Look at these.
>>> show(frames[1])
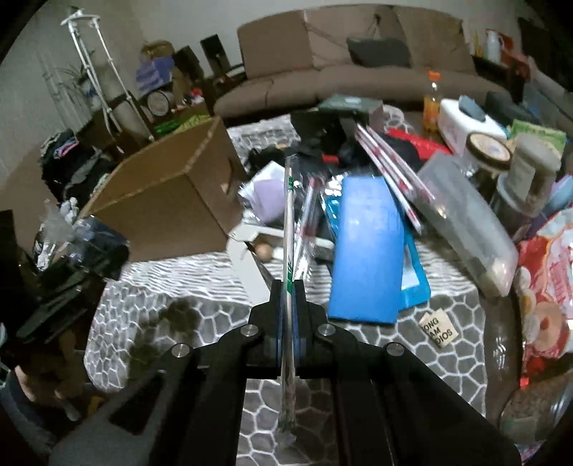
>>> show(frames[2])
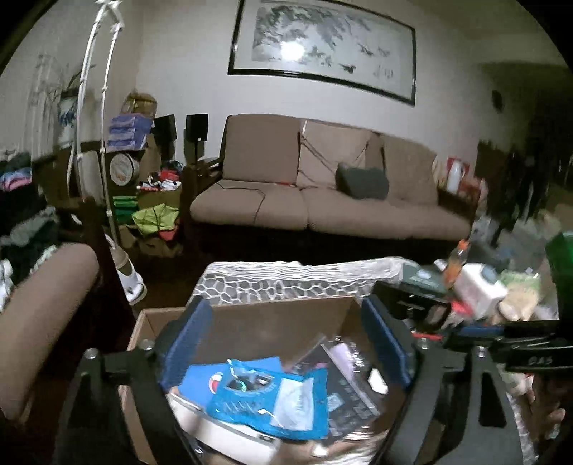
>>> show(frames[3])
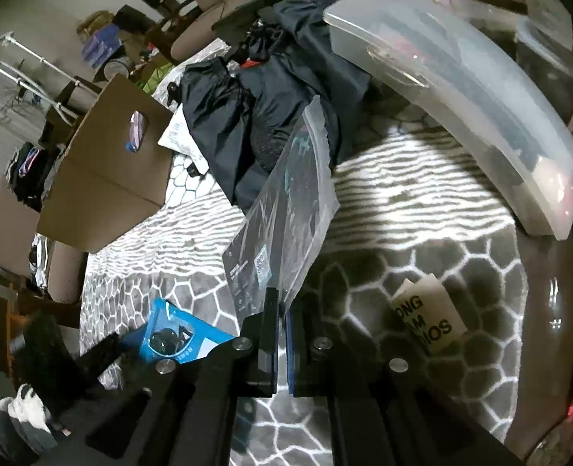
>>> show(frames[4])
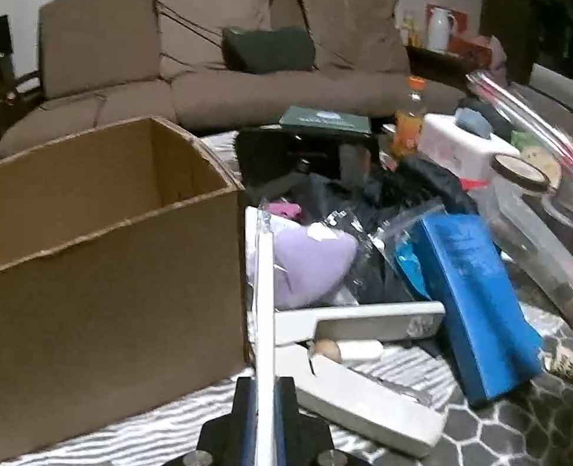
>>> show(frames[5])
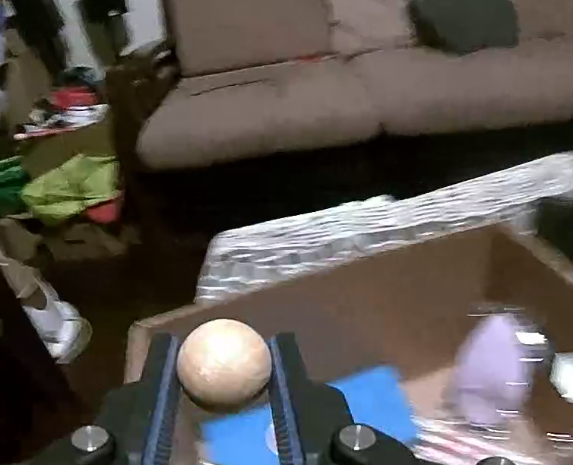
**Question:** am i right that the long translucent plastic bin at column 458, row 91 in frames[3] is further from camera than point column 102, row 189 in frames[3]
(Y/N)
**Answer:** N

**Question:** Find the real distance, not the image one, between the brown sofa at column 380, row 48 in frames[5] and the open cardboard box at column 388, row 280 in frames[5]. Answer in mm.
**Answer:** About 1288 millimeters.

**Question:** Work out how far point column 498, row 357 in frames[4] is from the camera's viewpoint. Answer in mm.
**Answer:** Roughly 240 millimeters.

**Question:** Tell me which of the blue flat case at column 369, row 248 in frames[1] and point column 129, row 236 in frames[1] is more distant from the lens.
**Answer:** It's point column 129, row 236 in frames[1].

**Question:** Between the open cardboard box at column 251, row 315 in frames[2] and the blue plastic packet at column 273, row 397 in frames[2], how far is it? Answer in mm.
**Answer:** My estimate is 117 millimeters.

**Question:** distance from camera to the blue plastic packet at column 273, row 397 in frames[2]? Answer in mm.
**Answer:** It's roughly 234 millimeters from the lens.

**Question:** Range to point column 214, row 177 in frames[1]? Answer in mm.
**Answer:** Close to 298 millimeters.

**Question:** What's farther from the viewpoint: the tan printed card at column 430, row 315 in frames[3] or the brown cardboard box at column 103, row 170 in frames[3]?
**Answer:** The brown cardboard box is further.

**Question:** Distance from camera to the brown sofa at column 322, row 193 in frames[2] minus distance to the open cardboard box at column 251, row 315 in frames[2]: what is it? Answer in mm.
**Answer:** Close to 1082 millimeters.

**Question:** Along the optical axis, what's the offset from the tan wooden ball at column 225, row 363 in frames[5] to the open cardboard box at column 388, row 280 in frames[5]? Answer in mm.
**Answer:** Roughly 235 millimeters.

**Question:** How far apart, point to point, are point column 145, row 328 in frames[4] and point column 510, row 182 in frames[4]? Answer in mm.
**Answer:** They're about 467 millimeters apart.

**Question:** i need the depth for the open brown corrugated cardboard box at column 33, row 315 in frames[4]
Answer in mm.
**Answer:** 143 millimeters from the camera.

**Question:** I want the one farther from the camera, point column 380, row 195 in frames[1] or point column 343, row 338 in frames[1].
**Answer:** The more distant is point column 380, row 195 in frames[1].

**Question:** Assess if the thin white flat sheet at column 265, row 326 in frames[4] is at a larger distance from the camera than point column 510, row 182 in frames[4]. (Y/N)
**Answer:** N

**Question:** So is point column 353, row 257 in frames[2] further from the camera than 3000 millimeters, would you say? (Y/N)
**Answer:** N

